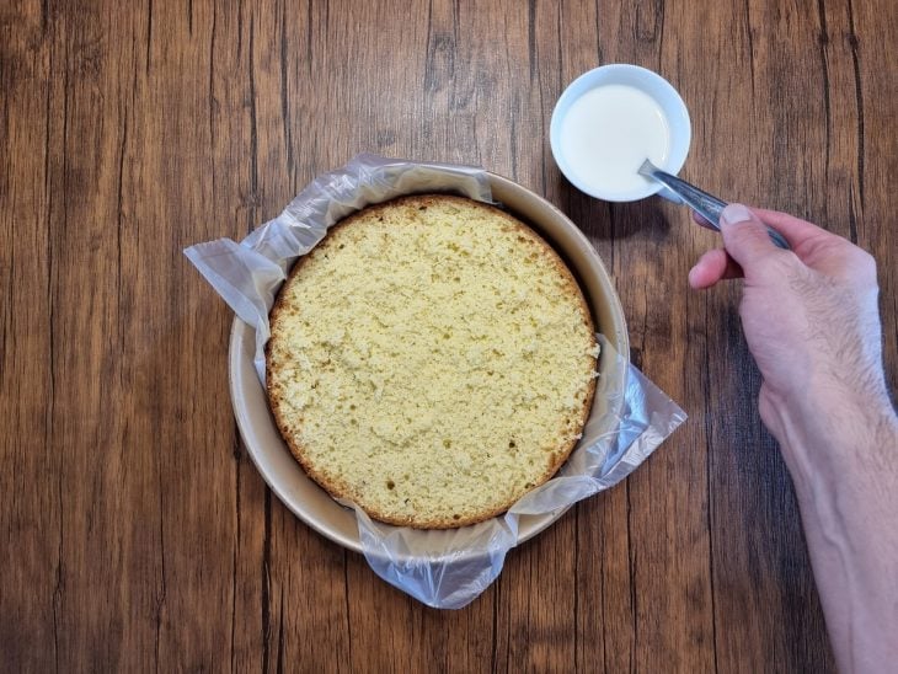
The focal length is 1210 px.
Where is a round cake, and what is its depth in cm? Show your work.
Pixel: (431, 362)
Opposite edges: (391, 522), (468, 199)
Size in pixels = √((468 - 391)² + (522 - 199)²) = 332 px
Actual size ≈ 23.1 cm
Depth = focal length · actual size / size in pixels = 1210 · 23.1 / 332 = 84.2 cm
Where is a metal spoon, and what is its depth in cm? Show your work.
Pixel: (699, 199)
Opposite edges: (640, 166), (789, 249)
Size in pixels = √((789 - 640)² + (249 - 166)²) = 171 px
Actual size ≈ 11.7 cm
Depth = focal length · actual size / size in pixels = 1210 · 11.7 / 171 = 82.8 cm
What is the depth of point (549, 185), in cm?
88.4
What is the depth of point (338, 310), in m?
0.839
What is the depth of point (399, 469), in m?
0.841
